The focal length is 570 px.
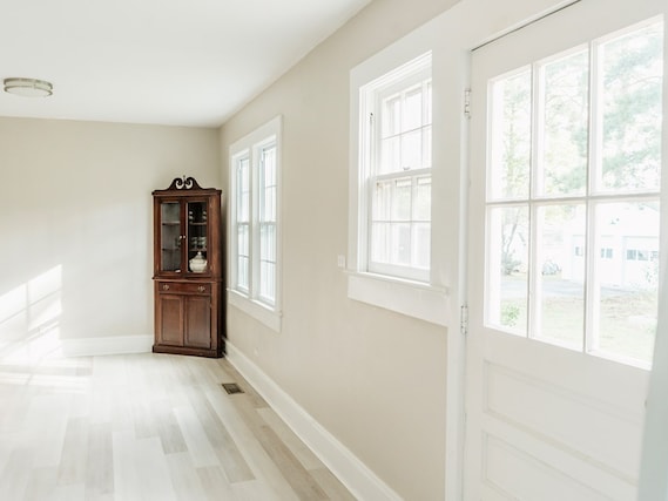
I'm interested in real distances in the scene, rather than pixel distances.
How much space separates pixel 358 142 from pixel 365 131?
6 centimetres

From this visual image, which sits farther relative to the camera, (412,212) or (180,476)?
(180,476)

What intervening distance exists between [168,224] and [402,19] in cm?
430

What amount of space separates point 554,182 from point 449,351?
2.58 ft

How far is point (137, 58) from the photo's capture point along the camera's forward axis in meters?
3.80

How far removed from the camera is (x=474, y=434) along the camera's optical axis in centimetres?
209

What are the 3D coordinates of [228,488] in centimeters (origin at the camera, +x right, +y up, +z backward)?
(-56, -127, -301)

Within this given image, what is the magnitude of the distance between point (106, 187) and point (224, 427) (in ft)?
11.3

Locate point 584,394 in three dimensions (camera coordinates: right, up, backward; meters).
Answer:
(0.70, -0.40, -1.61)

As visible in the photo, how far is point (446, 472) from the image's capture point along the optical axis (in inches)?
88.1

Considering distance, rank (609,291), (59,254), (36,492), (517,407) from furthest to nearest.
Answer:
(59,254) → (36,492) → (517,407) → (609,291)

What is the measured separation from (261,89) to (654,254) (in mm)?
3801

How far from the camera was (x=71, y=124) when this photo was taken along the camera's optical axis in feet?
19.8

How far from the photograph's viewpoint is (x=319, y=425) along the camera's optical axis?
3.54 m

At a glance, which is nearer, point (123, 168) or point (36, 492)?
point (36, 492)

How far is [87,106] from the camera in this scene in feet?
17.6

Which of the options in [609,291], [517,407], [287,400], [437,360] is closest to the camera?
[609,291]

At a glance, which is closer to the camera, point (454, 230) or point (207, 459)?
point (454, 230)

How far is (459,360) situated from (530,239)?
564 mm

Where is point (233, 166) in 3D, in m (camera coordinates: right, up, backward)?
(-1.06, 0.88, -5.92)

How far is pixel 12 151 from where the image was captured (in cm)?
585

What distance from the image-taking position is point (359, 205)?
2958 mm

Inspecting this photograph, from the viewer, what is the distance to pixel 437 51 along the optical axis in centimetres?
226
